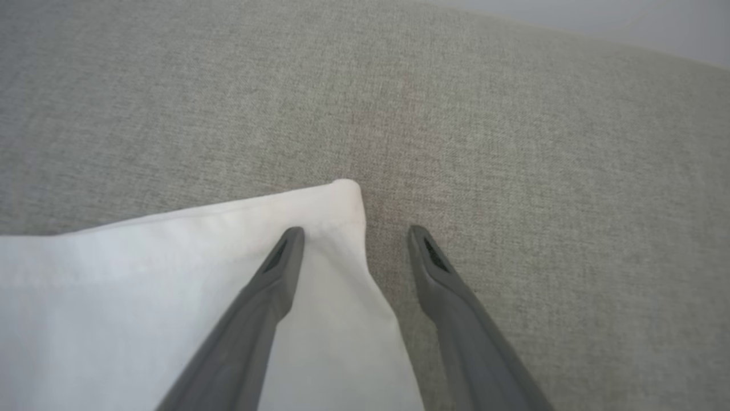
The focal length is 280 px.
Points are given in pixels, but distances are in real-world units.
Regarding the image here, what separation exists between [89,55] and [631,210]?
0.799 feet

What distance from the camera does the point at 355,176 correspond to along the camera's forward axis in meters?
0.106

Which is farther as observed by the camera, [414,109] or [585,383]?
[414,109]

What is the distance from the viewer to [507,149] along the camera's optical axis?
4.40 inches

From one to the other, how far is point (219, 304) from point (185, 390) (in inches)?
1.55

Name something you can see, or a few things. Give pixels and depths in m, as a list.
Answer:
- sleeve (171, 274): 0.092 m

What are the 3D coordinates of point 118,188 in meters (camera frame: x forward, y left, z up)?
(0.103, 0.093, 0.014)

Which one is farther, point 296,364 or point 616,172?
point 616,172

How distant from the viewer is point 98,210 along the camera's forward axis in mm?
101

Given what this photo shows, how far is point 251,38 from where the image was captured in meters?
0.128

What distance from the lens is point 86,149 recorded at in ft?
0.354

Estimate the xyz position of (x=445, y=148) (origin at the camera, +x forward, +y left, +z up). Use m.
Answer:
(0.111, -0.032, 0.031)

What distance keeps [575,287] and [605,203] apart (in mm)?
37

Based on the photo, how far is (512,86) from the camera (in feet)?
0.403

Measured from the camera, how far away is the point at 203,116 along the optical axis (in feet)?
0.372

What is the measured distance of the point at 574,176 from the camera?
109 mm

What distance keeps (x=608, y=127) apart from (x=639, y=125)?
0.054ft

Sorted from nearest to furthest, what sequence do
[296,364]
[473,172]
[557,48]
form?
[296,364]
[473,172]
[557,48]
